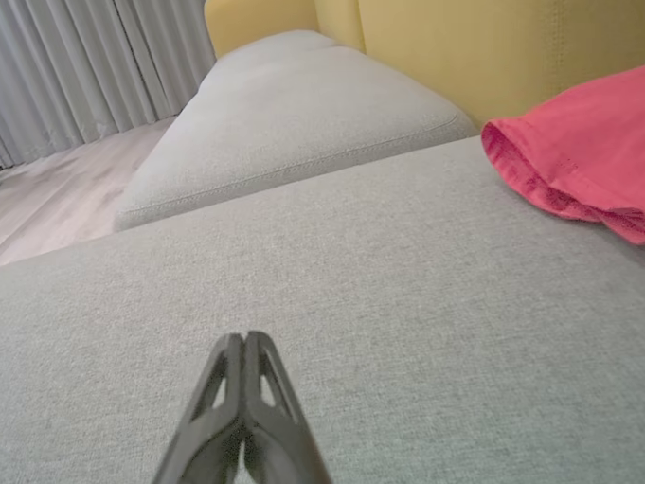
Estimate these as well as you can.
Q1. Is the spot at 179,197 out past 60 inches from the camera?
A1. no

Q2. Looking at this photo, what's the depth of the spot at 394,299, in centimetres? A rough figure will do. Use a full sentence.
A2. Along the camera's viewing axis, the spot at 394,299 is 25 centimetres out.

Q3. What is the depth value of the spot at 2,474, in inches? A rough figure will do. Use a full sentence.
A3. Along the camera's viewing axis, the spot at 2,474 is 7 inches out.

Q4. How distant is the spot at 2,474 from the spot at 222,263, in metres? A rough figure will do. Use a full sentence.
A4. The spot at 222,263 and the spot at 2,474 are 0.18 metres apart.

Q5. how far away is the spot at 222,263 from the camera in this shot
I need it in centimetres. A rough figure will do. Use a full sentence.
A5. The spot at 222,263 sits 32 centimetres from the camera.

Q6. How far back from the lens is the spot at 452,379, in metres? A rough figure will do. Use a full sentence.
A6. The spot at 452,379 has a depth from the camera of 0.20 metres.

